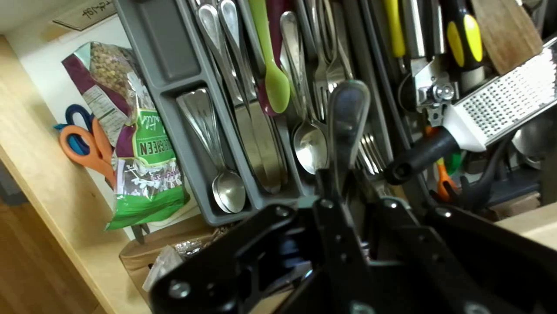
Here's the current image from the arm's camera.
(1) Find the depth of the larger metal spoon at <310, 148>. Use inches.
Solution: ~15.6 in.
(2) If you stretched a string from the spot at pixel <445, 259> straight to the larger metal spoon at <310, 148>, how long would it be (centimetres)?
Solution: ~31.0 cm.
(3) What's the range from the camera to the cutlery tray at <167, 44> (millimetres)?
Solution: ~394 mm.
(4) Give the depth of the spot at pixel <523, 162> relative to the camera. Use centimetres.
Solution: ~41.4 cm.
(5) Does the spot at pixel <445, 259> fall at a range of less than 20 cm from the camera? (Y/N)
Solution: Y.
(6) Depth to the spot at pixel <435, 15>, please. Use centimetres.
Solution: ~35.1 cm.
